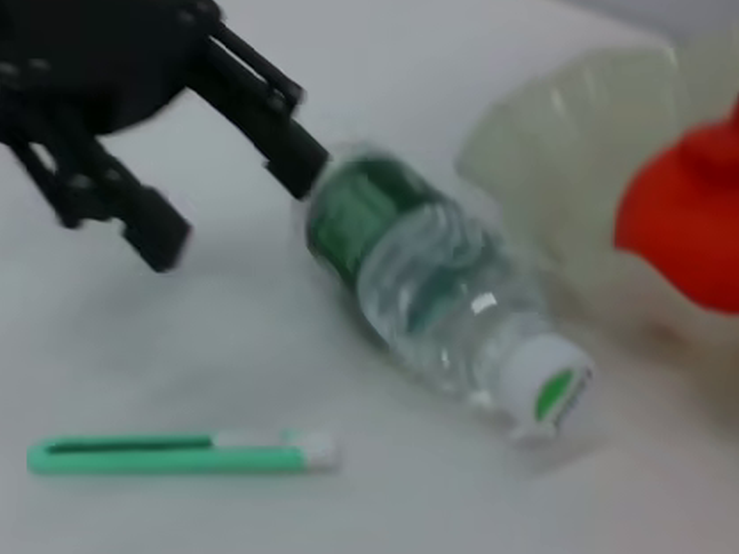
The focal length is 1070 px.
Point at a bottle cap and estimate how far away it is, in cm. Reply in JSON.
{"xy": [548, 373], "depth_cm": 36.0}
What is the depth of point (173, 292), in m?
0.525
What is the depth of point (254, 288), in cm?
51.5
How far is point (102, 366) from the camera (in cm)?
48.5
